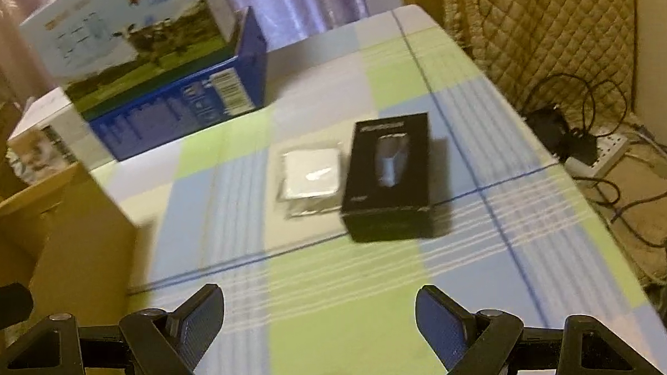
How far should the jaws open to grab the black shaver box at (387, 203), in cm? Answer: 7.8 cm.
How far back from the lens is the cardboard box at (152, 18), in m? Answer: 0.500 m.
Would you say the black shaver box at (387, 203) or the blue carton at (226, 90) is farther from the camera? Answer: The blue carton.
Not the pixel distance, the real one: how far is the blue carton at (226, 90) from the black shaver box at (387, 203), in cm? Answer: 33.9 cm.
